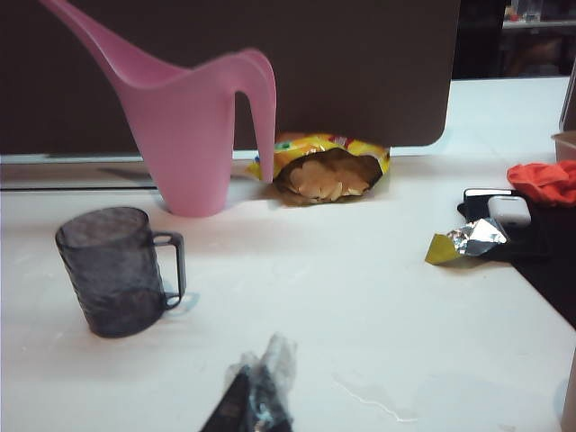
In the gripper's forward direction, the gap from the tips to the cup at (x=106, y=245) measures 20.7 cm.
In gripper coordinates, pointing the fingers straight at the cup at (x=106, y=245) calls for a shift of 14.7 cm to the left and 11.5 cm down.
